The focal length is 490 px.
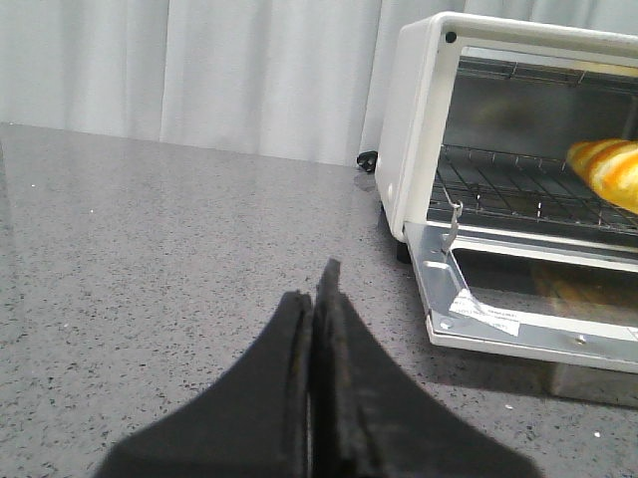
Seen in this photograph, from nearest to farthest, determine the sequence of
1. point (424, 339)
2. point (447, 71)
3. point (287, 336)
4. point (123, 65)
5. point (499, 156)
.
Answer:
point (287, 336) < point (424, 339) < point (447, 71) < point (499, 156) < point (123, 65)

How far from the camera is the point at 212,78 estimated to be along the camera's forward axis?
29.15 inches

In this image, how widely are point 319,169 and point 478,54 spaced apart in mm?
398

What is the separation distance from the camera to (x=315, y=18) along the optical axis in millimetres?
711

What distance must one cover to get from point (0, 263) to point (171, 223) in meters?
0.144

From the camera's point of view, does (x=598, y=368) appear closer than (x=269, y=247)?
Yes

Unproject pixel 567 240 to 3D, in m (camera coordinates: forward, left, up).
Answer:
(0.414, -0.209, -0.020)

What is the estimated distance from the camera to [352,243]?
46.4 centimetres

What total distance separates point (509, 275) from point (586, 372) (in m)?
0.166

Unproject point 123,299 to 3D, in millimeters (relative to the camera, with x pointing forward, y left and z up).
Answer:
(320, 128, -54)

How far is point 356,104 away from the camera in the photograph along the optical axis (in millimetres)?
754

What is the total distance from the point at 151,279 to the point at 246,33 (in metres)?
0.484

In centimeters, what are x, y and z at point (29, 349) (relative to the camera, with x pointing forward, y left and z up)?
(26.2, 15.4, -7.0)

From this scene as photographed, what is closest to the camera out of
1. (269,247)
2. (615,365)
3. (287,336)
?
(287,336)

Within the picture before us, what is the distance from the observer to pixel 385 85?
737 mm

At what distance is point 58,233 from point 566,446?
0.388 meters

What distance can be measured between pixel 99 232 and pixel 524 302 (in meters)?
0.353

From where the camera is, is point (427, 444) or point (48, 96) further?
point (48, 96)

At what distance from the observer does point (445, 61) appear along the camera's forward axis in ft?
1.169

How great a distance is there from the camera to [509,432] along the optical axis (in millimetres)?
245

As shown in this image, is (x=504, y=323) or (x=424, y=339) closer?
(x=504, y=323)

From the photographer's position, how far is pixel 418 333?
0.324 metres

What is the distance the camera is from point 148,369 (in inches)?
10.11
